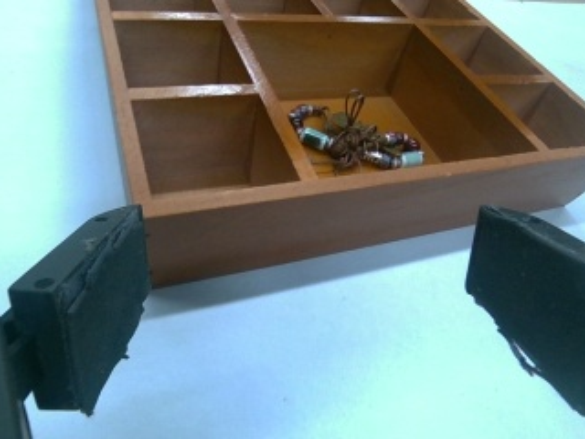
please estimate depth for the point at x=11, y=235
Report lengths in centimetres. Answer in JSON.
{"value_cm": 16.3}
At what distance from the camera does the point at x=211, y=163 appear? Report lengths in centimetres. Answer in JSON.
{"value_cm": 19.9}
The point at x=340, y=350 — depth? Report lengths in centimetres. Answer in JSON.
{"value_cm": 16.6}
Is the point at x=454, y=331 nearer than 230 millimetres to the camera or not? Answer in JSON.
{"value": true}
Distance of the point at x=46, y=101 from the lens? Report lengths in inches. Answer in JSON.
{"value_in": 8.5}
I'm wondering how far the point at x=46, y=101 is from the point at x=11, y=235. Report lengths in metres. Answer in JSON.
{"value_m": 0.093}
